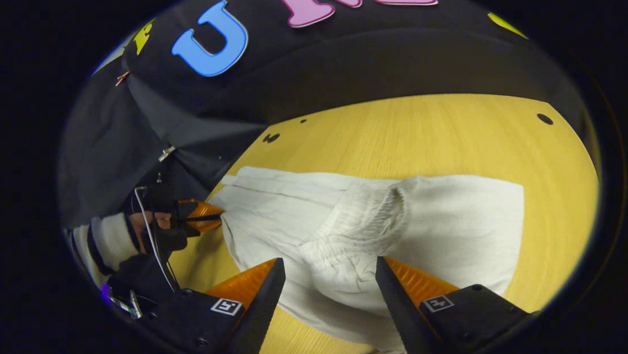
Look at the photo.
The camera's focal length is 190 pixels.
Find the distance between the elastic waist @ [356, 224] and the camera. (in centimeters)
22.4 centimeters
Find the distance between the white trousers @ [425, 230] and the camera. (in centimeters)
17.1 centimeters
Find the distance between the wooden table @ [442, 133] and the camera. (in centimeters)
28.4 centimeters
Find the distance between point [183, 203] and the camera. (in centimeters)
35.3 centimeters
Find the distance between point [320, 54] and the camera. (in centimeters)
39.2 centimeters
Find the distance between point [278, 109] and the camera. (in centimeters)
64.7 centimeters
